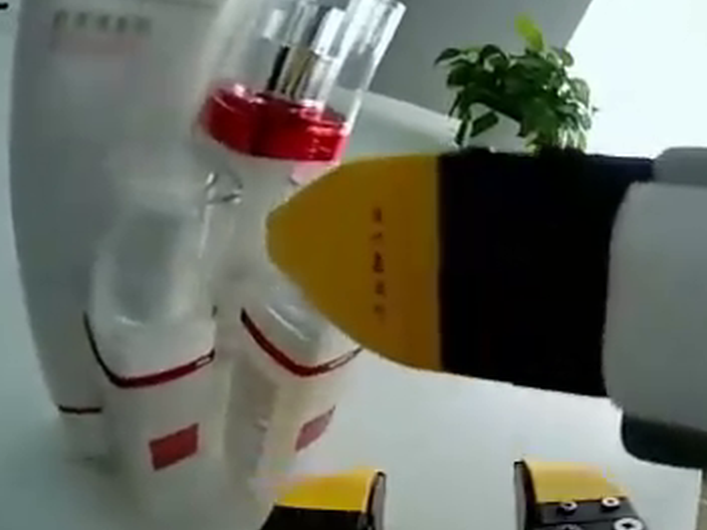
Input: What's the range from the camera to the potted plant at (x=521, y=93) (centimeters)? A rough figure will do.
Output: 79 centimeters
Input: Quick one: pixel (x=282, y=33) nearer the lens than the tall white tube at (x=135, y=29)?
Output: no
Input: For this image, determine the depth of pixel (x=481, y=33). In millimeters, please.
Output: 2330 millimeters
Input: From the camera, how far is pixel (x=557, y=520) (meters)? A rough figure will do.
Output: 0.07 meters
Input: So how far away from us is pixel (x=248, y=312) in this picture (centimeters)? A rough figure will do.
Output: 10 centimeters
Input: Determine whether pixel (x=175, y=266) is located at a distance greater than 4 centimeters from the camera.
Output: yes
